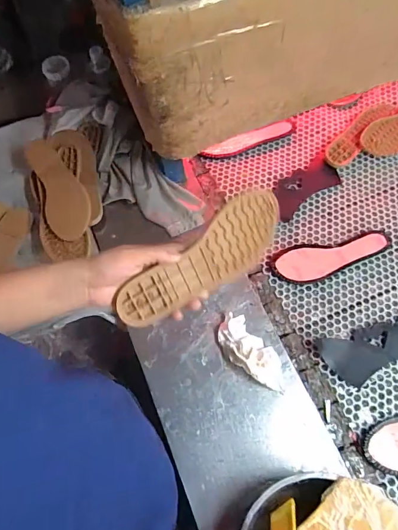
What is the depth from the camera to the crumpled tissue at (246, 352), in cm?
61.5
